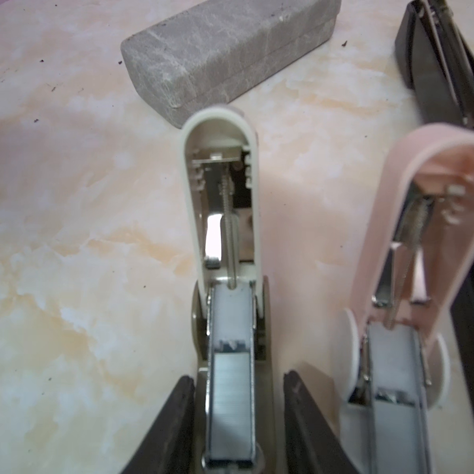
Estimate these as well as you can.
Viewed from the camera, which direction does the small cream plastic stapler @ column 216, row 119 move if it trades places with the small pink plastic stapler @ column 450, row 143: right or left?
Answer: right
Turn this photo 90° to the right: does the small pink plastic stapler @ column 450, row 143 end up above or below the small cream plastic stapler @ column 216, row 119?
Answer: below
